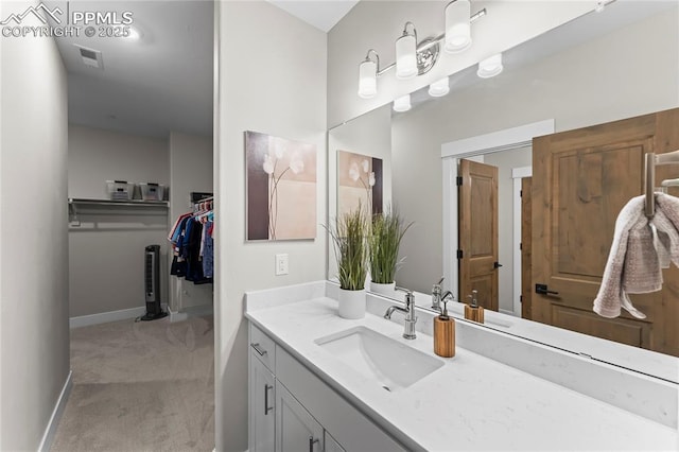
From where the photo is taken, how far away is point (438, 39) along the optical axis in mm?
1216

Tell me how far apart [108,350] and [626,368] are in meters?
3.99

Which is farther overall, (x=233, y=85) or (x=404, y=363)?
(x=233, y=85)

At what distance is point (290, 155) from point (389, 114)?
0.61 m

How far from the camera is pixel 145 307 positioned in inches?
160

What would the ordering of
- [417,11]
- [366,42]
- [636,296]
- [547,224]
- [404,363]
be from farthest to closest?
[366,42], [417,11], [404,363], [547,224], [636,296]

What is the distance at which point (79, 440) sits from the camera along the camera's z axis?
1777 millimetres

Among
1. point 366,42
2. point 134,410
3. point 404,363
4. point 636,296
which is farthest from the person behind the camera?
point 134,410

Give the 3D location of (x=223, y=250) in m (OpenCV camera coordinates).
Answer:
(-0.60, 0.13, 1.49)

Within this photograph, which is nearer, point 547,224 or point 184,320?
point 547,224

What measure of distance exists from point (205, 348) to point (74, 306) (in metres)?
1.98

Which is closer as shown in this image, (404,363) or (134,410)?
(404,363)

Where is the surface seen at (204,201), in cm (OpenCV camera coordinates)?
(-152, -28, 324)

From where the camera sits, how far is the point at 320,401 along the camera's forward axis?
944mm

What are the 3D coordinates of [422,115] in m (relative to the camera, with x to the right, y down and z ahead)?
(0.39, -0.52, 1.35)

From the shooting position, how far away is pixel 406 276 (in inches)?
56.7

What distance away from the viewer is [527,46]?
981 mm

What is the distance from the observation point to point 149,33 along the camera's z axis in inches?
74.1

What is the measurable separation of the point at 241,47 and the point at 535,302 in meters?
1.79

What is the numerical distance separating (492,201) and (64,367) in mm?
3157

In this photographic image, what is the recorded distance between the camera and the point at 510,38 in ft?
3.32

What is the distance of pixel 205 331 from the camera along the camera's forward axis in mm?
3570

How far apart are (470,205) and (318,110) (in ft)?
3.80
